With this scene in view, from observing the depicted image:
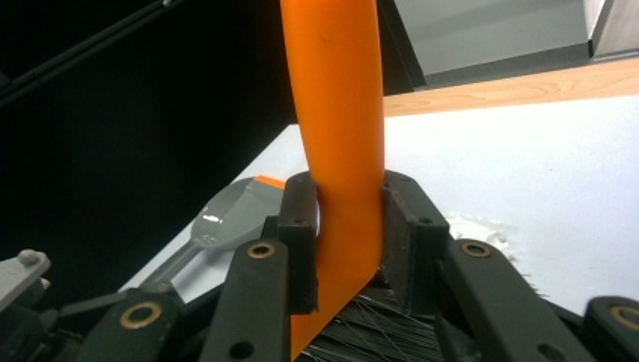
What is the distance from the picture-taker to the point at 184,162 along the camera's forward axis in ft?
2.827

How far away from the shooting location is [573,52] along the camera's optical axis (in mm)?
1485

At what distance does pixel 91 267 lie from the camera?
0.724 metres

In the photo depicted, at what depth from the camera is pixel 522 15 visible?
5.066 ft

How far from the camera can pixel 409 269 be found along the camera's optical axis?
0.255 ft

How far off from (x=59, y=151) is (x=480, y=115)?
80.8 centimetres

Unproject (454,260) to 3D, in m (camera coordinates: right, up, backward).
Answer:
(0.029, -0.017, -0.069)

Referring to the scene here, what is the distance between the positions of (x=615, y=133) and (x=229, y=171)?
0.842 metres

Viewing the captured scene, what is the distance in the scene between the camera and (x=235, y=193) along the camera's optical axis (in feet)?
1.814

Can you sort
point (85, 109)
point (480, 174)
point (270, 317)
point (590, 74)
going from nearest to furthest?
point (270, 317) → point (480, 174) → point (590, 74) → point (85, 109)

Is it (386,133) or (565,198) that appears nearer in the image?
(565,198)

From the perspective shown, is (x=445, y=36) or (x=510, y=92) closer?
(x=510, y=92)

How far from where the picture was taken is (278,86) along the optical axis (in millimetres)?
1040

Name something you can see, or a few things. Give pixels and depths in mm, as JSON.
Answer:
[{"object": "smooth orange plastic hand brush", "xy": [339, 151], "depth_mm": 90}]

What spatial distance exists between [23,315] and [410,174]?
1.088 feet

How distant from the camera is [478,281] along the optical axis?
0.061m

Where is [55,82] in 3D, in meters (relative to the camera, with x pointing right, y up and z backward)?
(-0.563, 0.210, -0.693)

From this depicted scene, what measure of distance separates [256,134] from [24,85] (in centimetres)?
53.2
